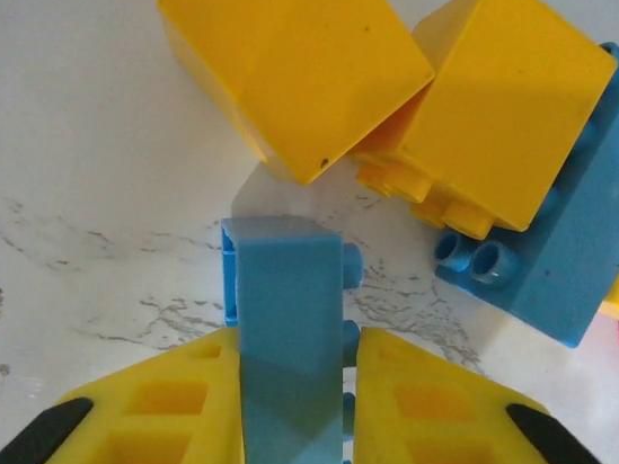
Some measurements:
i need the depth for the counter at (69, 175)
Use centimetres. Looks like 9.6 cm.
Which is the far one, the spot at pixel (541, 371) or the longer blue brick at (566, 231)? The spot at pixel (541, 371).
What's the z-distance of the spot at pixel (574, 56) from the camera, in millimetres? About 84 mm from the camera.
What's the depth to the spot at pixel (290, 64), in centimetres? I'd say 7.3 cm.
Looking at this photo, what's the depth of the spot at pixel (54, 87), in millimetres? The camera is 92 mm from the spot at pixel (54, 87).
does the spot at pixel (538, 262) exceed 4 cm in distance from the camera Yep.
